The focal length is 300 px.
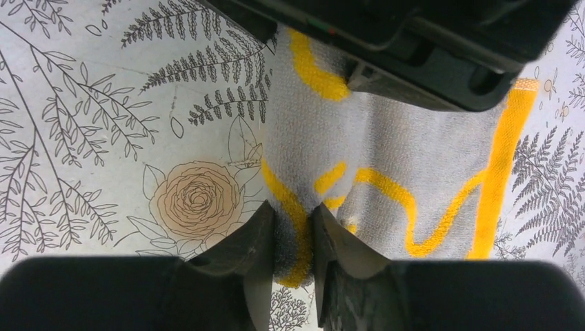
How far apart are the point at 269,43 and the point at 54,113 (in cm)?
9.2

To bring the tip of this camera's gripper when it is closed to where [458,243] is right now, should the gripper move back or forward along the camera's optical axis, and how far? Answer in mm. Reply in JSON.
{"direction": "forward", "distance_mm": 34}

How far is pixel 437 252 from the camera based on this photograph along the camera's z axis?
0.589 ft

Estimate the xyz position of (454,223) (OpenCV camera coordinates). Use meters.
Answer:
(0.098, 0.033, 0.181)

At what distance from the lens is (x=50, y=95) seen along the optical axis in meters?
0.11

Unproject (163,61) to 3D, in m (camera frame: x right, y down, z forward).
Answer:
(-0.055, -0.045, 0.123)

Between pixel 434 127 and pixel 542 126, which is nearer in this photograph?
pixel 434 127

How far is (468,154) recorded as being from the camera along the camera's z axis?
0.17 meters

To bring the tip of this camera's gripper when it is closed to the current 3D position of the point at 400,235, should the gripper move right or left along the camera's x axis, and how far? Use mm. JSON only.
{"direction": "right", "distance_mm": 60}

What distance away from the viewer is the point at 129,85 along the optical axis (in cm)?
12.1

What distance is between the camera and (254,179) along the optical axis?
0.15m

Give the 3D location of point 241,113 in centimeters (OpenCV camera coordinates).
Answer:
(-2.5, -2.6, 14.0)

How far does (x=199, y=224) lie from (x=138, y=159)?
41mm

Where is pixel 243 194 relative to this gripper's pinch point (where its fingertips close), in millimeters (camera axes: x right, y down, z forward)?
(-25, -5, 0)

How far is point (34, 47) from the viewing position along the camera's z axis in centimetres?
10.7

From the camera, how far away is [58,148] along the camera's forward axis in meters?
0.12

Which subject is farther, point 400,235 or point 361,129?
point 400,235

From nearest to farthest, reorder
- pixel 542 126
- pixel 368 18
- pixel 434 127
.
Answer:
pixel 368 18 < pixel 434 127 < pixel 542 126

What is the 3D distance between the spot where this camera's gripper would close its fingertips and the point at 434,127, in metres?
0.09

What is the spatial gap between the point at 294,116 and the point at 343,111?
2.1cm

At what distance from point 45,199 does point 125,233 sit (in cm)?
3.3

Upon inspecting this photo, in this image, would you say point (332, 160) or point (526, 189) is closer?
point (332, 160)

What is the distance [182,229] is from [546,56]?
26.3 cm

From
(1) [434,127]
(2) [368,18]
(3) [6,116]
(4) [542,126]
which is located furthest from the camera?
(4) [542,126]

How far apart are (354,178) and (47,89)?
0.444 ft

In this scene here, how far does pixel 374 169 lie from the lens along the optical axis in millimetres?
159

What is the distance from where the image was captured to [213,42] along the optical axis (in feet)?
0.42
